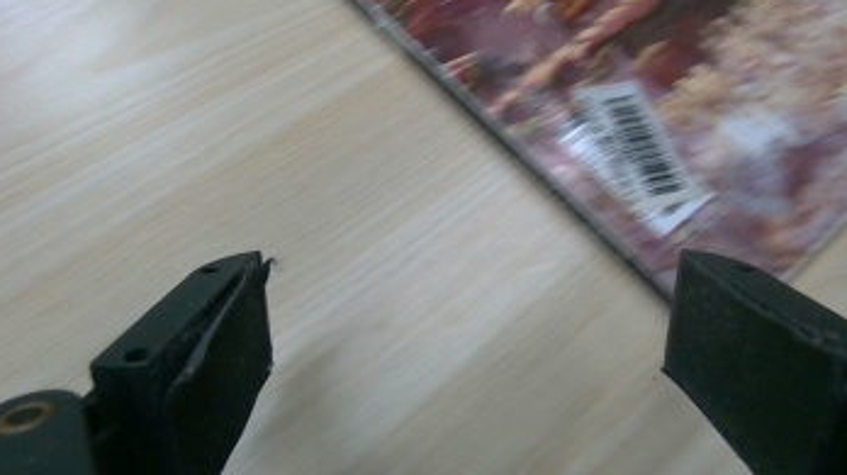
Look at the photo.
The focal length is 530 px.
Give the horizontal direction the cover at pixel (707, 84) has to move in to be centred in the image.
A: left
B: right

A: left

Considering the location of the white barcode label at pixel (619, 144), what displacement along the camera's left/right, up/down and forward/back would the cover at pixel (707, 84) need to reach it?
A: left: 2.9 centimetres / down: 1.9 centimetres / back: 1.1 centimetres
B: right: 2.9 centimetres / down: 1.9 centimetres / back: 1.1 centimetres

A: left: 2.9 centimetres / down: 1.9 centimetres / back: 1.1 centimetres

